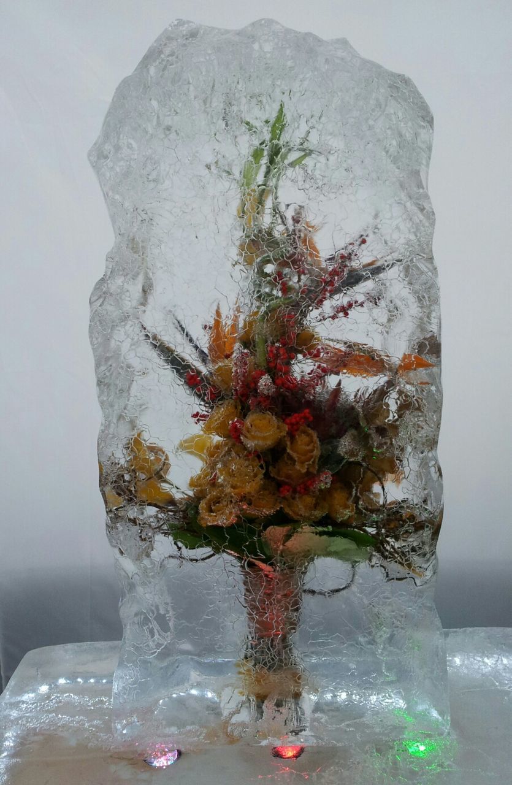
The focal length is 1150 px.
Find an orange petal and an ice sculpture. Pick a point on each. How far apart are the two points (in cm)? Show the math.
Orange petal: pixel (217, 338), depth ~ 158.8 cm
Ice sculpture: pixel (271, 393), depth ~ 155.2 cm
Offset in the image plane ~ 10.8 cm
Depth offset = 158.8 - 155.2 = 3.6 cm
Distance = sqrt(offset in the image plane**2 + depth offset**2) = sqrt(10.8**2 + 3.6**2) = 11.4 cm
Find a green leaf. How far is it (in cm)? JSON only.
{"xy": [349, 535], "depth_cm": 158.3}
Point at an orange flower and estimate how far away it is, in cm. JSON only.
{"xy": [148, 473], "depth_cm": 161.1}
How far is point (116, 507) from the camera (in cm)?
162.1
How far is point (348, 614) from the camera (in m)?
1.631
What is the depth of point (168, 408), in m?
1.606
